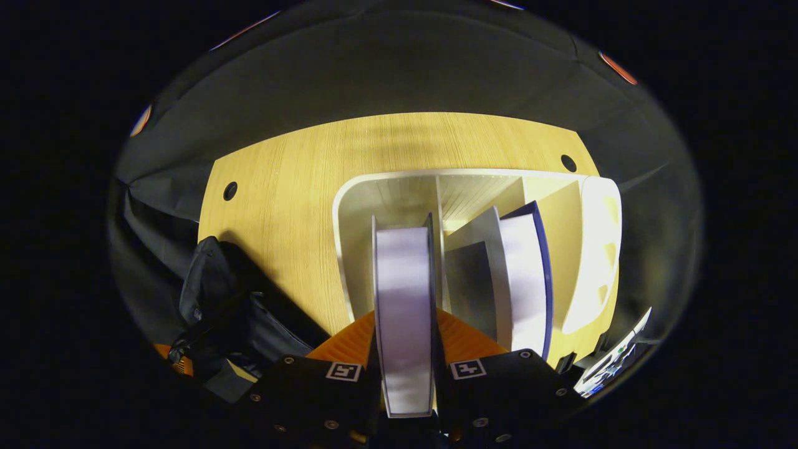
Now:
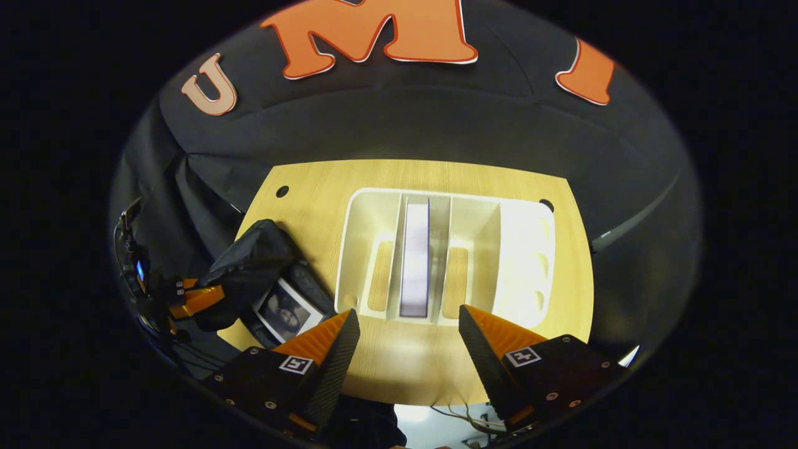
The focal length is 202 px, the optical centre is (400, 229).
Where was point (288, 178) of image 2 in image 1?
[234, 171]
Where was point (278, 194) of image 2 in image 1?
[226, 196]
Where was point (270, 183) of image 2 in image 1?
[215, 183]
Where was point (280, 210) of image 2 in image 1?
[233, 216]
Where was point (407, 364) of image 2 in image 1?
hidden
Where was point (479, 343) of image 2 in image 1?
on the gripper
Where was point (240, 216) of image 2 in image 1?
[196, 232]
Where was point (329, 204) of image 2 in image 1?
[294, 196]
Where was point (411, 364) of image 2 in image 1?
hidden
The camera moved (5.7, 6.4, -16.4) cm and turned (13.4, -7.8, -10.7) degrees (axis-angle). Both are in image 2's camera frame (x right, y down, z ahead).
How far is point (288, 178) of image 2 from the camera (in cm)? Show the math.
Match in image 1: (234, 171)
Lens distortion: too large to triangulate
Depth ~ 63.7 cm
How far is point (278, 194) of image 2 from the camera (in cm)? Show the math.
Match in image 1: (226, 196)
Lens distortion: too large to triangulate
Depth ~ 61.0 cm
